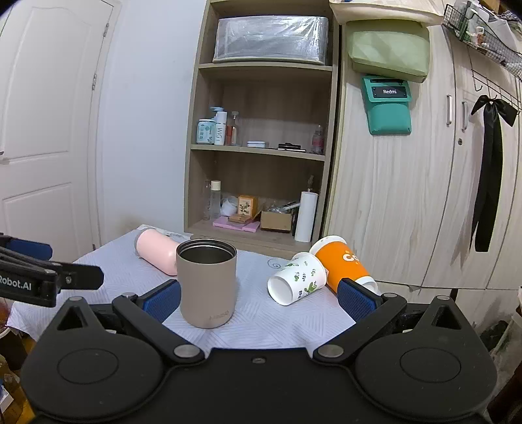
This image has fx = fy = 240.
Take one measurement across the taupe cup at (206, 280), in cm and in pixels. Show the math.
Real size ≈ 12.1 cm
Edge pixels: (206, 238), (207, 328)
Size in the image = √((207 − 206)² + (328 − 238)²) = 90 px
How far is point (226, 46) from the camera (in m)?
0.66
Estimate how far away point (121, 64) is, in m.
1.10
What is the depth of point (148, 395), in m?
0.04
